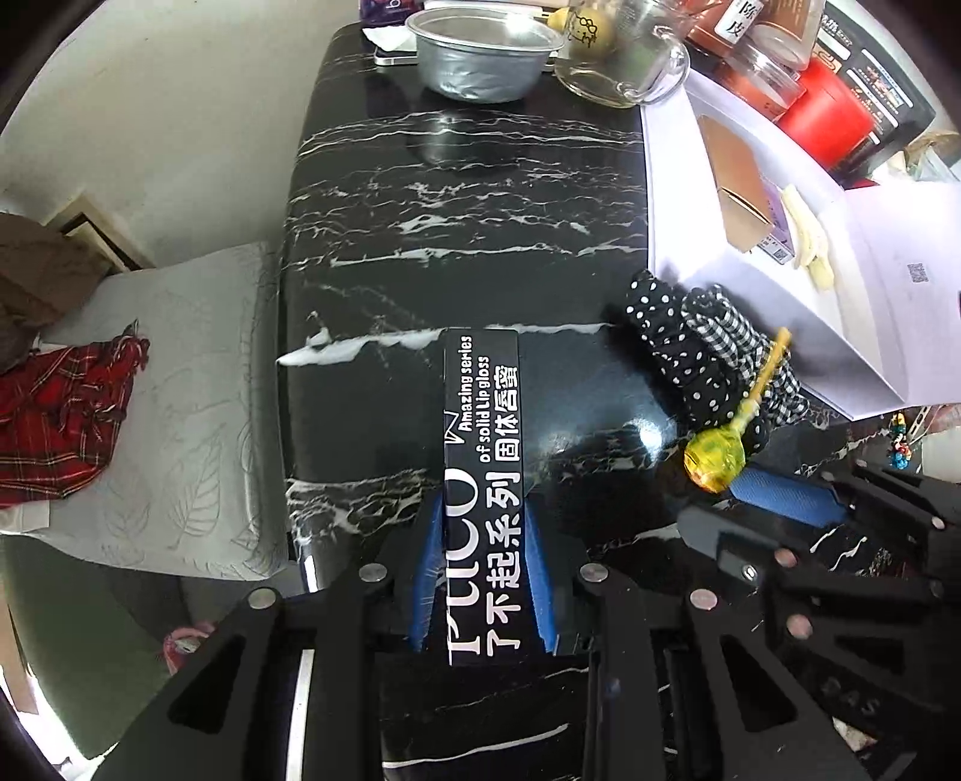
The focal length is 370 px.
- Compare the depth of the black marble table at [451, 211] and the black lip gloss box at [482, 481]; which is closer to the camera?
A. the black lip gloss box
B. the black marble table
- A
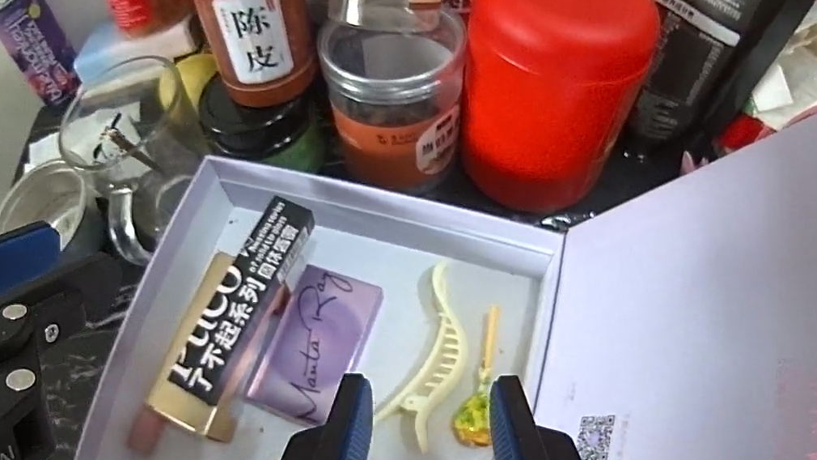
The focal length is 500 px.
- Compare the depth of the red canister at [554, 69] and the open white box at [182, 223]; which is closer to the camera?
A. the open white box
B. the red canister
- B
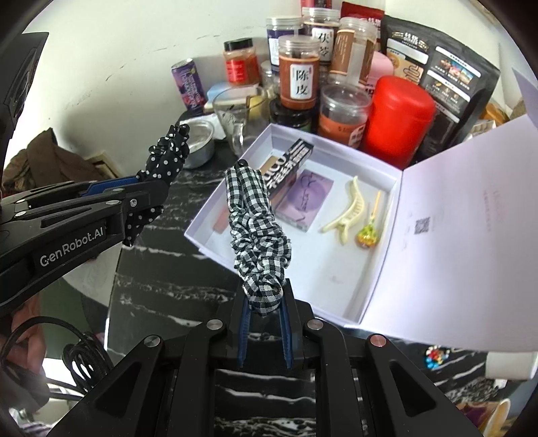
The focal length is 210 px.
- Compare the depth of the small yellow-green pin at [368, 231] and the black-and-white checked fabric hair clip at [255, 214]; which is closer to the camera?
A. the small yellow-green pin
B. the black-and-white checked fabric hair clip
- B
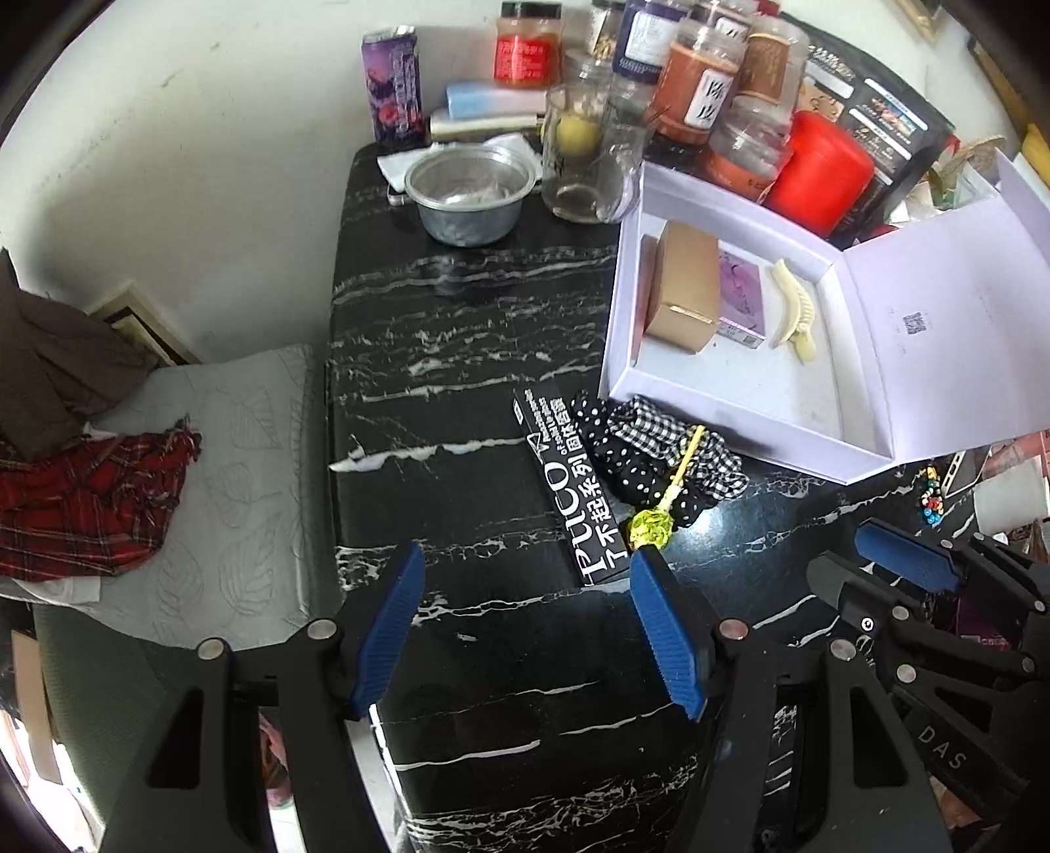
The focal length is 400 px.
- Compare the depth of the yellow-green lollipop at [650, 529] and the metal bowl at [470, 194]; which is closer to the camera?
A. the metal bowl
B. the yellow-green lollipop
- B
